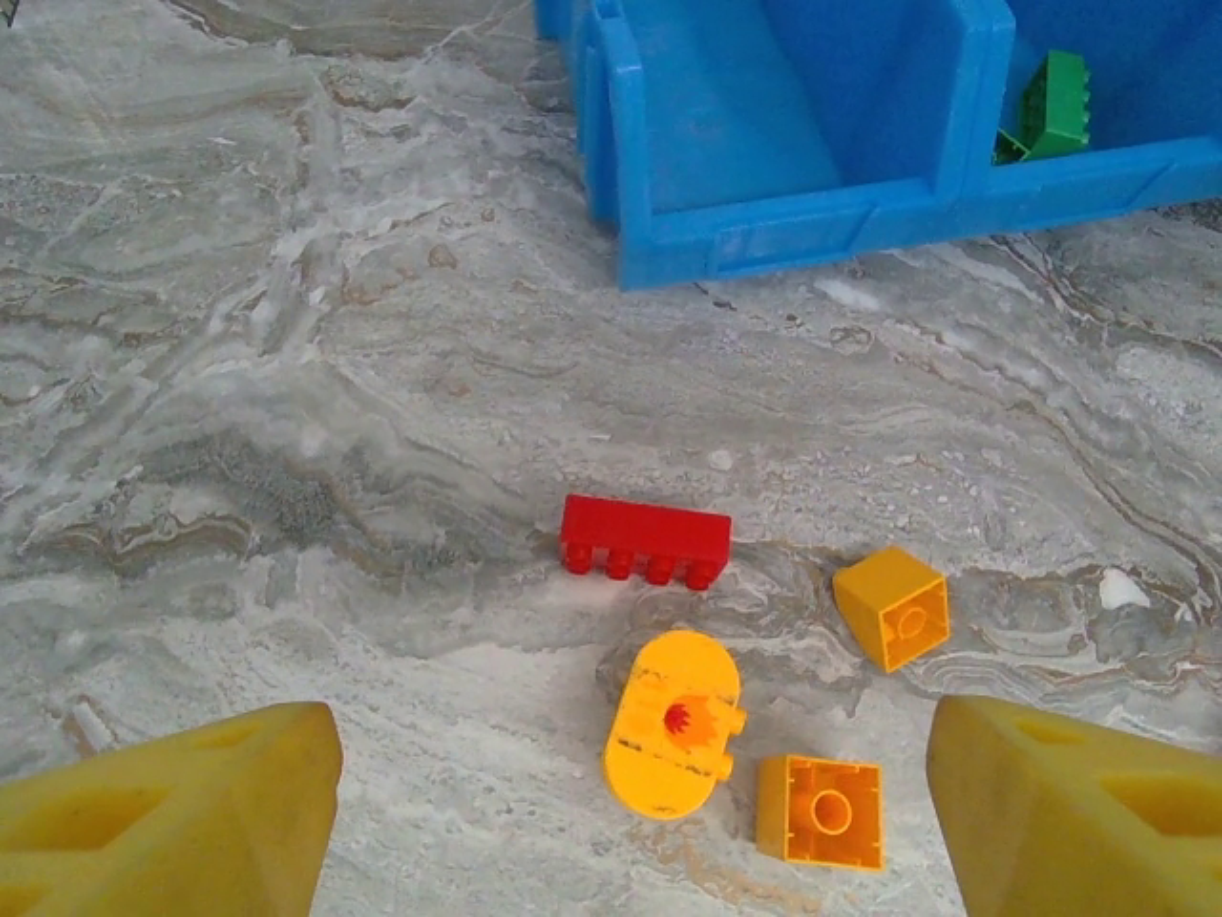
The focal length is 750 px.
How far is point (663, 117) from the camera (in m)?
0.41
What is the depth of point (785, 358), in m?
0.35
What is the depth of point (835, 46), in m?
0.38
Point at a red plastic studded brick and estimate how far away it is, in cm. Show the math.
Position in the image: (663, 543)
Edges: (563, 532), (727, 555)
Apparent size = √((727 - 563)² + (555 - 532)²) = 166 px
Real size ≈ 6.2 cm
Distance = focal length · real size / apparent size = 750 · 6.2 / 166 = 28.0 cm
